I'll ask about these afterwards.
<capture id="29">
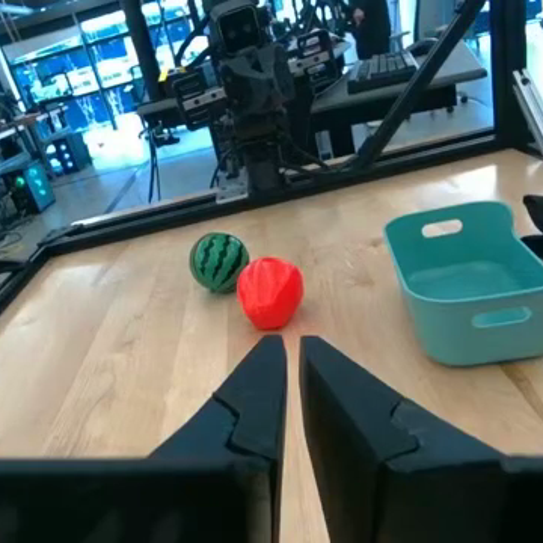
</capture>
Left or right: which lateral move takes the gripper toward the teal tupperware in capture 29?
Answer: Right
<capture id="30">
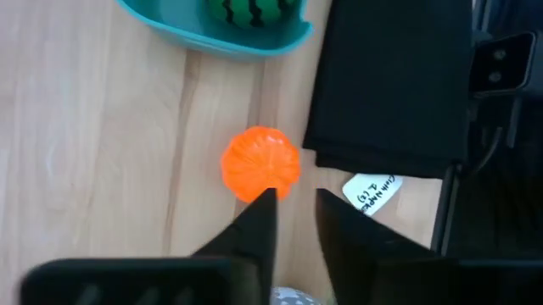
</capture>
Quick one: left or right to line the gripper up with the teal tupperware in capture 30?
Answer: Left
